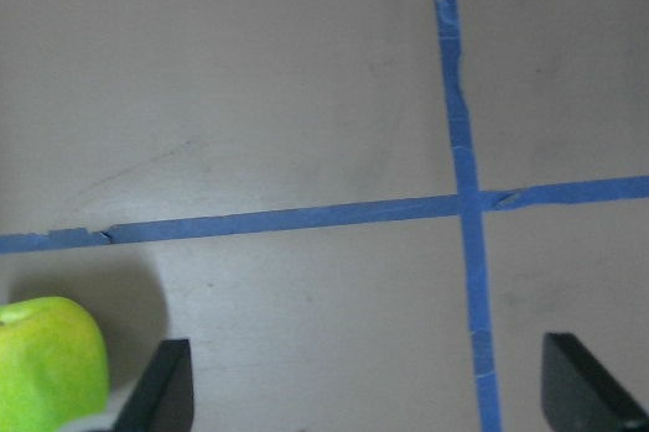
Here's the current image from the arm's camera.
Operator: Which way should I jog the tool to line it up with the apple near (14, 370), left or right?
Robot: Left!
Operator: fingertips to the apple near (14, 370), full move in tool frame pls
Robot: 13.7 centimeters left, 4.4 centimeters down, 7.0 centimeters forward.
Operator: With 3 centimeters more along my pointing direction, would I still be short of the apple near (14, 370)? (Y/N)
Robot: Y.
